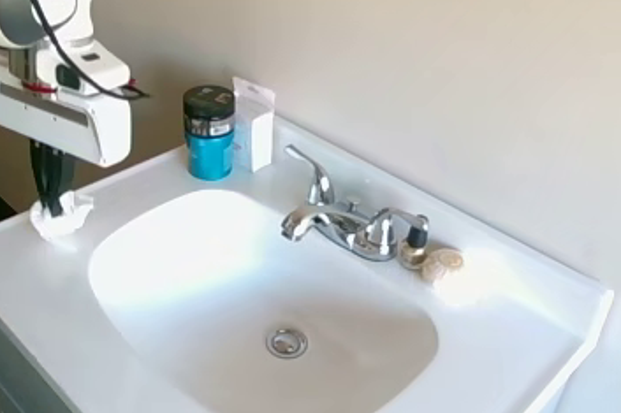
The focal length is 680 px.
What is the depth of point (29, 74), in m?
0.703
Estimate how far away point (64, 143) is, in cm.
74.3
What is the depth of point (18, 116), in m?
0.770
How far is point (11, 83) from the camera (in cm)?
76.2
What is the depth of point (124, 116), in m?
0.721
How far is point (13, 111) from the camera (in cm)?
77.2
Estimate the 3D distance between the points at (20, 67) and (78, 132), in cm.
8.7
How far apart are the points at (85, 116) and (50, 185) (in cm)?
12.0
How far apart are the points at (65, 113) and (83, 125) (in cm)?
2.9
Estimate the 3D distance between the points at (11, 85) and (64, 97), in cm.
9.8
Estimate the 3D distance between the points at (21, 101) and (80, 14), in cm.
12.9
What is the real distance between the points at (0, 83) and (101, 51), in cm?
13.4
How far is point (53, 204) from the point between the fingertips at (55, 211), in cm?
2.3
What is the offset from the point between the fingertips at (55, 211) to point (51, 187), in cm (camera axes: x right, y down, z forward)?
0.5, -2.9, -2.9
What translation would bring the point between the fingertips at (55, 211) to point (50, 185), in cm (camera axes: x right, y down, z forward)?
0.3, -3.1, -2.9
